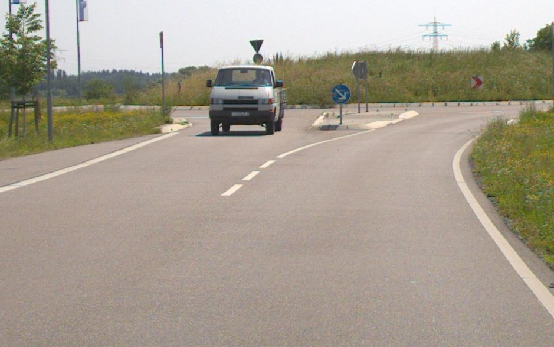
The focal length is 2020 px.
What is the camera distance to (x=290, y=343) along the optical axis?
1151 centimetres

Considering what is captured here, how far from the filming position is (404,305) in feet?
44.7

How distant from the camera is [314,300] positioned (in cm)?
1379

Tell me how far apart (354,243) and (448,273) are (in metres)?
3.11

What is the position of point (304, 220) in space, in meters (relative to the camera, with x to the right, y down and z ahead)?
(0.29, 0.49, 21.64)

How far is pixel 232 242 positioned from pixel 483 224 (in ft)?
12.0

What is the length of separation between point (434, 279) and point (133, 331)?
375cm

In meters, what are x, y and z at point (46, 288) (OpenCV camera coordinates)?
(-1.66, 0.82, 14.66)

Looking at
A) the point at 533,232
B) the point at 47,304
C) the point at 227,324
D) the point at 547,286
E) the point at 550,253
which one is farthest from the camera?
the point at 533,232

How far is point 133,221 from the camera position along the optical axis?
21130 mm

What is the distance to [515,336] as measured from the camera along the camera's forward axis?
467 inches

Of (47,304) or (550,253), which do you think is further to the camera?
(550,253)

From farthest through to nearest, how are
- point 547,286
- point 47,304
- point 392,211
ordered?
point 392,211
point 547,286
point 47,304

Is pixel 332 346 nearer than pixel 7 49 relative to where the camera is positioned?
Yes

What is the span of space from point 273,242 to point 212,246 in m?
0.85

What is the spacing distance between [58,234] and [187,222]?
1.94 meters

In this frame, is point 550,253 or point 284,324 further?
point 550,253

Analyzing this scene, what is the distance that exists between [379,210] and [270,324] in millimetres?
10952

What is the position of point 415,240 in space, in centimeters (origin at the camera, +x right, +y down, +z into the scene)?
(130, 63, 1911)

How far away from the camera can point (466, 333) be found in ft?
39.2

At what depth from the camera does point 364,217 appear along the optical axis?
2228 cm

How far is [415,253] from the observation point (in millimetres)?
17657

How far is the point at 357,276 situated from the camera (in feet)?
50.7
